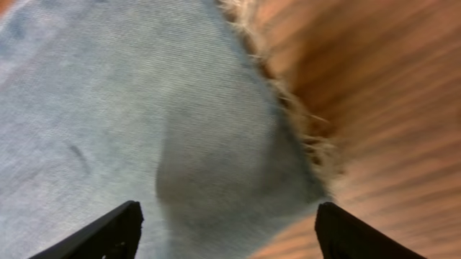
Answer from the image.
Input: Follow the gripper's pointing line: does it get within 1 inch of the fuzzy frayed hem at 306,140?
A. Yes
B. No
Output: B
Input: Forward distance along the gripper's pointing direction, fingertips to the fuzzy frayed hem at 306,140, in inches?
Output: 0.8 inches
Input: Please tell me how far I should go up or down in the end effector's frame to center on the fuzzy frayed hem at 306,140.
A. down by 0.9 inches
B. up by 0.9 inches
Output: B
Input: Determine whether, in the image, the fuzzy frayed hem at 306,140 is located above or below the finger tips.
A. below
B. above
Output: B
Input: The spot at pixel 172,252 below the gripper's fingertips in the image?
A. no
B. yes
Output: B
